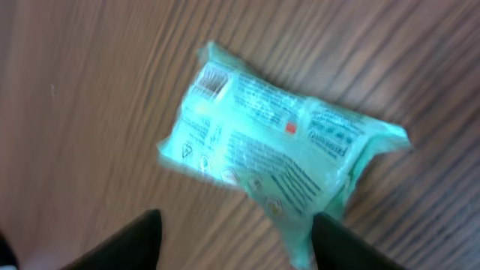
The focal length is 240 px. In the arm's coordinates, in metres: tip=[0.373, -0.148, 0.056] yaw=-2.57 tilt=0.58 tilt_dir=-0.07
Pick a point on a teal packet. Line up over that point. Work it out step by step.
Teal packet: at (262, 141)
Spot straight below the gripper: (273, 192)
Gap right in the image ≈ -0.007 m
Gap up in the image ≈ 0.027 m
Image right, in the arm's axes = (cos(yaw), sin(yaw)) = (cos(-2.57), sin(-2.57)) = (-0.841, -0.541)
Image up, in the arm's axes = (-sin(yaw), cos(yaw)) = (0.541, -0.841)
Move = gap right * image right + gap up * image up = -0.007 * (-0.841, -0.541) + 0.027 * (0.541, -0.841) = (0.020, -0.019) m
Goal = tip + move = (0.373, -0.148) + (0.020, -0.019) = (0.393, -0.167) m
Distance to move = sqrt(0.020^2 + (-0.019)^2) = 0.028 m
Lined up already (within 0.02 m)? 0.028 >= 0.02, so no
